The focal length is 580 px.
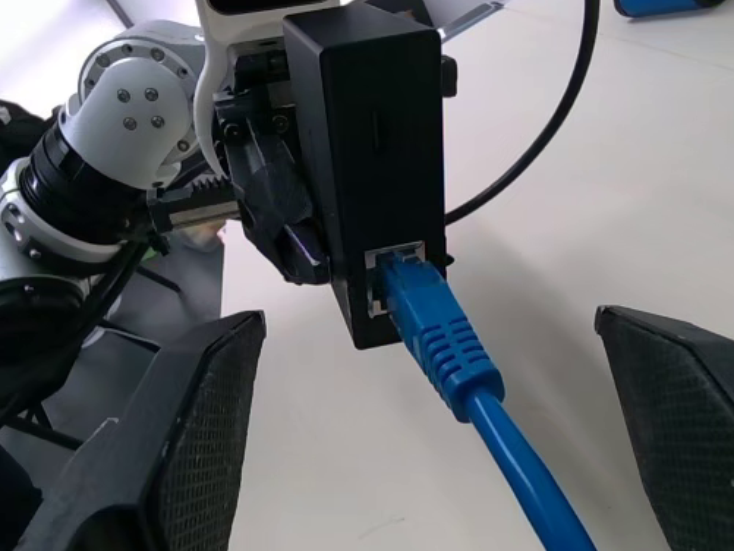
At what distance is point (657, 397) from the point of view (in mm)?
81

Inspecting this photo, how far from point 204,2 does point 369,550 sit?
0.674 feet

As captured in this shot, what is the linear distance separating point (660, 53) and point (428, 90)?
15.12 inches

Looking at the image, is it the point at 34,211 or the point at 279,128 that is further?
the point at 34,211

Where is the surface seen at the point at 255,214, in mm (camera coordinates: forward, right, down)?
(150, -29, -16)

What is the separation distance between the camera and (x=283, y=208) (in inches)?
5.63

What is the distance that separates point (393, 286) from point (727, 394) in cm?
6.8

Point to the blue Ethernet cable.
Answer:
(447, 349)

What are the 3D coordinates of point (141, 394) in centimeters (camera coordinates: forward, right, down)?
(6.9, -2.7, 1.4)

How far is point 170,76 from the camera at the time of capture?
0.24 metres

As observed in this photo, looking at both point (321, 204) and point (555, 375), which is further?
point (555, 375)

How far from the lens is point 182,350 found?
7.9 cm

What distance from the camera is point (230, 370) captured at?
8.3 cm

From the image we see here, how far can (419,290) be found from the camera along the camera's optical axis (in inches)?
4.62

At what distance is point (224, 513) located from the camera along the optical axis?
75 millimetres

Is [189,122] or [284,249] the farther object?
[189,122]

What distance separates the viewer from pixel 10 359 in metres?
0.28

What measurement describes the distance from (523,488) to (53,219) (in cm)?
25.5
